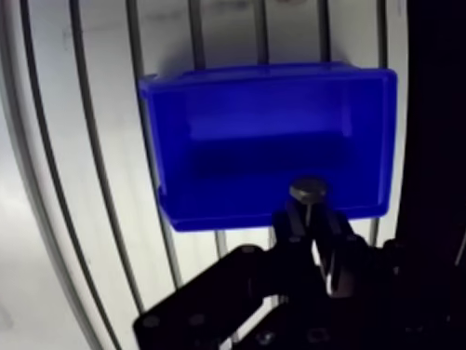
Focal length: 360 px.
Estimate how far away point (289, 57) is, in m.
0.269
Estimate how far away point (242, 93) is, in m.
0.276
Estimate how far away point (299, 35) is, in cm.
26.2
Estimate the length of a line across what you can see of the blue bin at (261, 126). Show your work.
Physical span ≈ 17.0 cm
Edge pixels: (155, 153), (394, 136)
Apparent span = √((394 - 155)² + (153 - 136)²) = 240 px
